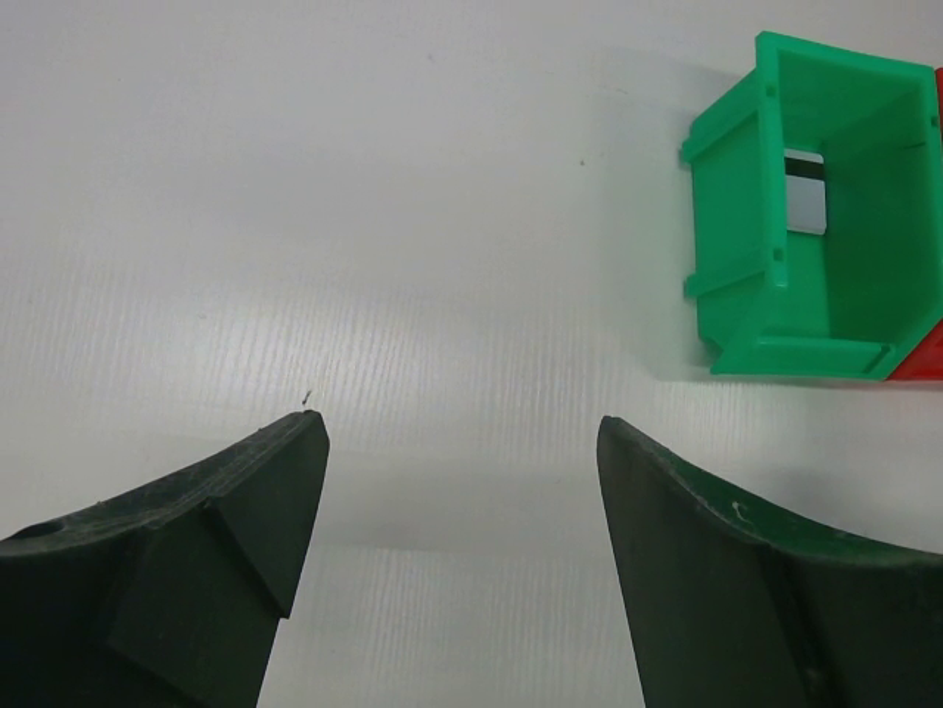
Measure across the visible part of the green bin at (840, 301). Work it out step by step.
Real size ≈ 18.4 cm
Edges: (812, 43), (812, 375)
Apparent size = 375 - 43 = 332 px
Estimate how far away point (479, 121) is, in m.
0.343
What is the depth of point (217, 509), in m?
0.089
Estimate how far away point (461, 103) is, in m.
0.341
